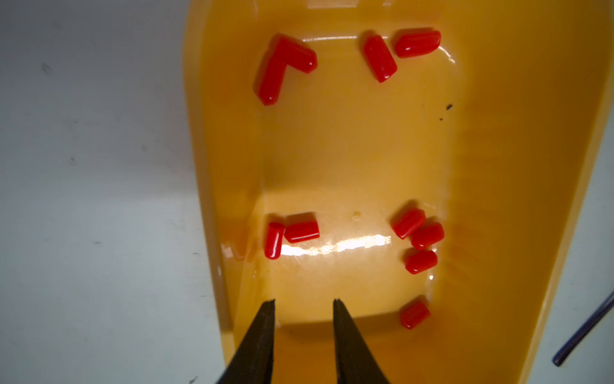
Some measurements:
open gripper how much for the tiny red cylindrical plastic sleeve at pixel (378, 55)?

It measures about 13 millimeters.

